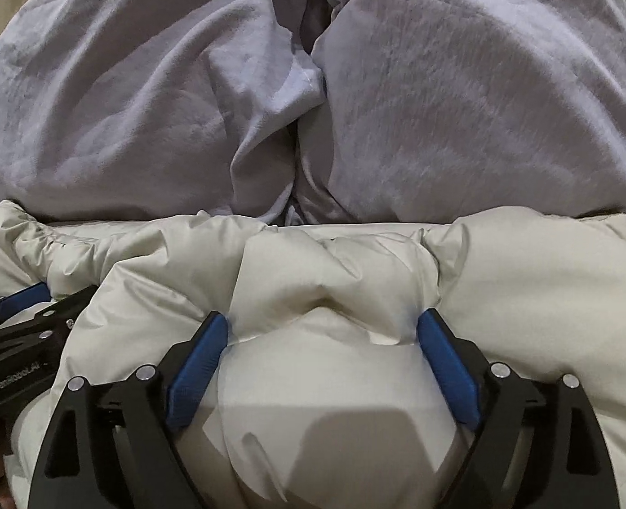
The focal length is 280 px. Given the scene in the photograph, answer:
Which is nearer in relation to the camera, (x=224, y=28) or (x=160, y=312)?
(x=160, y=312)

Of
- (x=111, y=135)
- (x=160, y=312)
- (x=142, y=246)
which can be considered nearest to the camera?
(x=160, y=312)

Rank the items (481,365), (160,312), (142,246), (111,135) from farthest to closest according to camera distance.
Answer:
(111,135), (142,246), (160,312), (481,365)

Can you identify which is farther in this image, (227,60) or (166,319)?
(227,60)

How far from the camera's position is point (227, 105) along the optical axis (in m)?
0.18

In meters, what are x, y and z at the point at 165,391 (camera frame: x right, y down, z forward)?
(-0.045, 0.042, 0.068)

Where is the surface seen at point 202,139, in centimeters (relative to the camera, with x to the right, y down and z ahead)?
(-8.3, -8.4, 18.1)

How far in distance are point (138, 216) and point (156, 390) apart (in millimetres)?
186

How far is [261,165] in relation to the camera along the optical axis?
203 millimetres

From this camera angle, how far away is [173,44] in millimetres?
138

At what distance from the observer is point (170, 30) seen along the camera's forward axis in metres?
0.13

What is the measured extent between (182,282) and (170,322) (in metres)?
0.02

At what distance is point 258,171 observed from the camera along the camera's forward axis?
0.673 ft

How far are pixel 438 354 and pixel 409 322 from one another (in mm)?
23

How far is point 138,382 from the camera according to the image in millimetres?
67

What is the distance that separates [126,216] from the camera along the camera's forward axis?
0.661 ft

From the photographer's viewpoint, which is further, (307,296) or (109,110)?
(109,110)

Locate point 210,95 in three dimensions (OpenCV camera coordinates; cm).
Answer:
(-7.8, -11.6, 17.0)

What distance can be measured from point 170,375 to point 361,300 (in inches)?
3.07

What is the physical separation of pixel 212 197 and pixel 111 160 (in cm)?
9.4

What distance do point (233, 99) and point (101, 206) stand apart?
0.15 m

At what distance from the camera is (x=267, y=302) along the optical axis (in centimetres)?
11.5

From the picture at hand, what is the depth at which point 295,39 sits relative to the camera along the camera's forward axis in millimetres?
168
